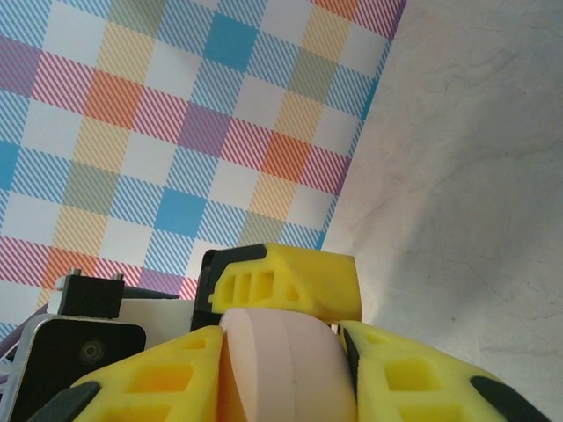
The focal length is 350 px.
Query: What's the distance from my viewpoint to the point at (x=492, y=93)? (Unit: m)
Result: 0.392 meters
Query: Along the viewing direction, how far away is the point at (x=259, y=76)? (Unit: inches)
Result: 27.2 inches
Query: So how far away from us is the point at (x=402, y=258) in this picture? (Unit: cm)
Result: 46.4 centimeters
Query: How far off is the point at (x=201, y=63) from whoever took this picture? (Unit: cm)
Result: 66.3 centimeters
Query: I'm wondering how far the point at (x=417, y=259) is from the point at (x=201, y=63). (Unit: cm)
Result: 52.6 centimeters
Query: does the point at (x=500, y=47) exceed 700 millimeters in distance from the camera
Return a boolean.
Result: false
